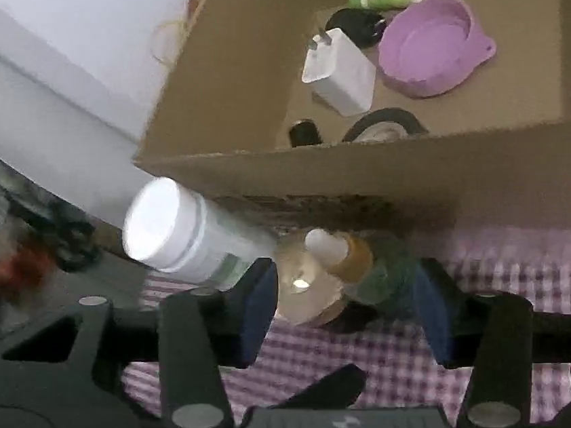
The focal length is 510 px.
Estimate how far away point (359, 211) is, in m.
0.286
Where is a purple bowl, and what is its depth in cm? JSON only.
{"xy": [428, 57], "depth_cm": 34.4}
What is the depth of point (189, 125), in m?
0.325
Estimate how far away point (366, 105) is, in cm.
36.0
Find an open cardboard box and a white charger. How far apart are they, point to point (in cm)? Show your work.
Open cardboard box: pixel (419, 183), depth ≈ 23.5 cm
White charger: pixel (341, 73), depth ≈ 33.6 cm
Gap across the image ≈ 7.6 cm
Depth gap = 33.6 − 23.5 = 10.1 cm
Straight-line distance = √(gap across the image² + depth gap²) = √(7.6² + 10.1²) = 12.6 cm
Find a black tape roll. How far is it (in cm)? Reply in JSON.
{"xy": [384, 123], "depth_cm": 33.4}
